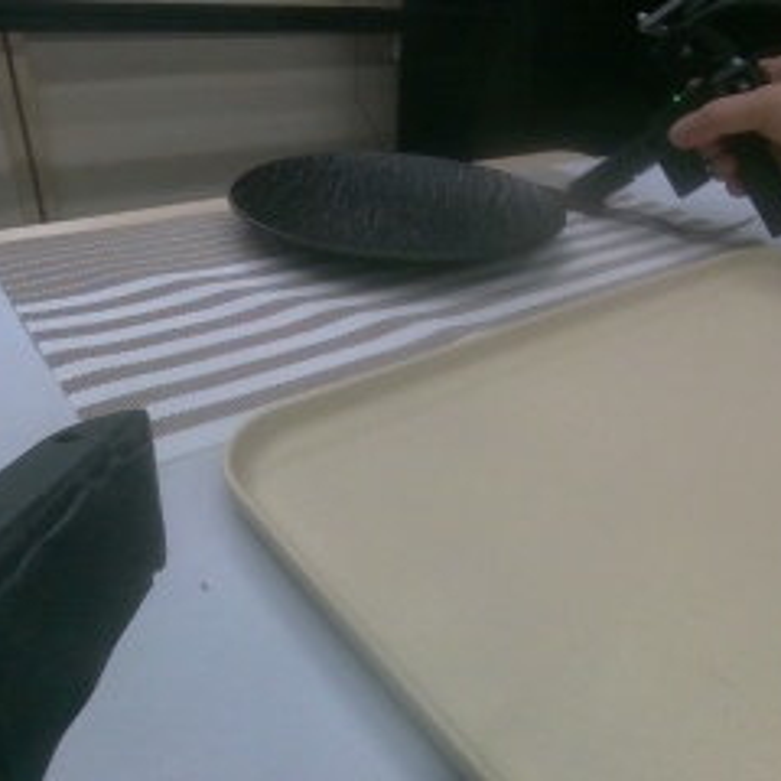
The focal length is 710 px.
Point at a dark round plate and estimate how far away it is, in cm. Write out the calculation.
Position in the image: (366, 203)
Opposite edges: (229, 197), (563, 216)
Apparent size = √((563 - 229)² + (216 - 197)²) = 335 px
Actual size ≈ 20.4 cm
Depth = focal length · actual size / apparent size = 710 · 20.4 / 335 = 43.2 cm
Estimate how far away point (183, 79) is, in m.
1.470
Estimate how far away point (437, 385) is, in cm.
29.1
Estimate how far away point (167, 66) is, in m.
1.442
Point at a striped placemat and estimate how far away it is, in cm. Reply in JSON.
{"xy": [193, 320], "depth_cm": 33.4}
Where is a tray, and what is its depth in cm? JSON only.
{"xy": [538, 502], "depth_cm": 23.4}
